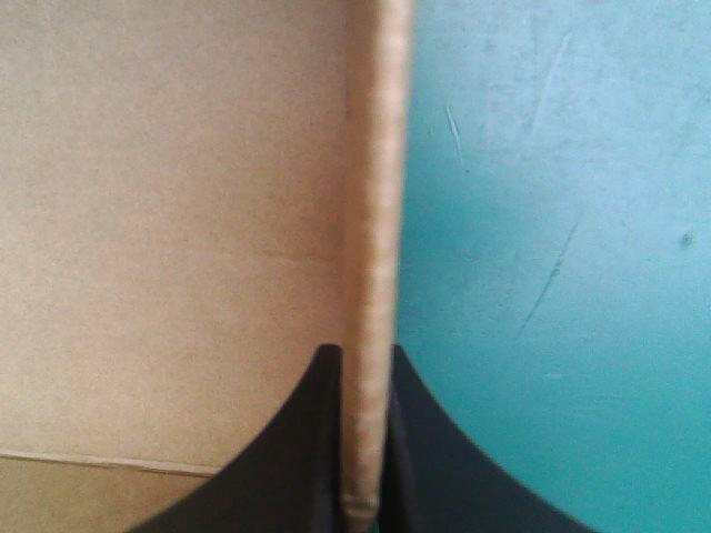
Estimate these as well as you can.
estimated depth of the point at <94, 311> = 0.175 meters
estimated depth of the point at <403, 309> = 0.172 meters
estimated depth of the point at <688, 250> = 0.160 meters
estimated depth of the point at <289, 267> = 0.167 meters
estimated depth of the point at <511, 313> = 0.170 meters
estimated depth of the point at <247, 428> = 0.185 meters
